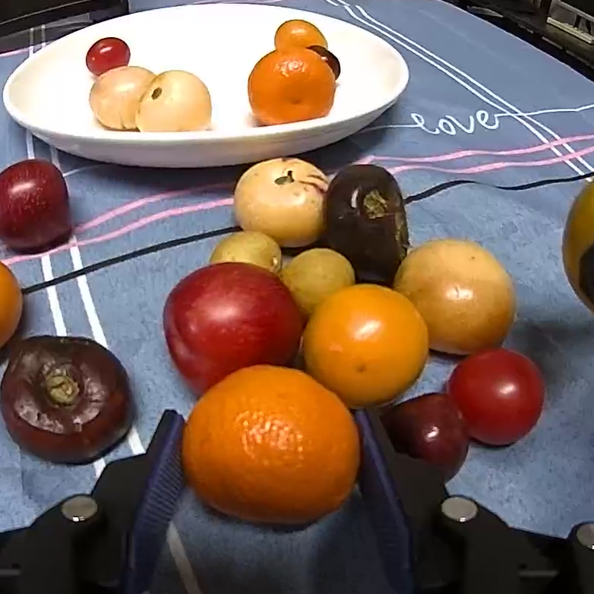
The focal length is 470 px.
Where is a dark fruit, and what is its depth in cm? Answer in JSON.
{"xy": [61, 396], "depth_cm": 12.6}
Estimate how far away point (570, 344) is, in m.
0.160
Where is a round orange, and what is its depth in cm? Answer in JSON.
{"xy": [271, 441], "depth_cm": 9.8}
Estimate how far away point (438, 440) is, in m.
0.113
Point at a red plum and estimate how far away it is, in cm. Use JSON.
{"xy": [28, 203], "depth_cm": 16.9}
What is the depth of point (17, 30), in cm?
35.1
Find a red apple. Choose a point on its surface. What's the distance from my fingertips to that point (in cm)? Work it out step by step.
Where the fingertips would meet: pixel (266, 422), depth ≈ 13.1 cm
Red apple: pixel (234, 323), depth ≈ 12.5 cm
Forward = object depth - fingertip depth = 12.5 - 13.1 = -0.6 cm
Right of the fingertips ≈ -0.8 cm
Down from the fingertips ≈ -2.9 cm
Distance = √(forward² + right² + down²) = √((-0.6)² + (-0.8)² + (-2.9)²) = 3.1 cm
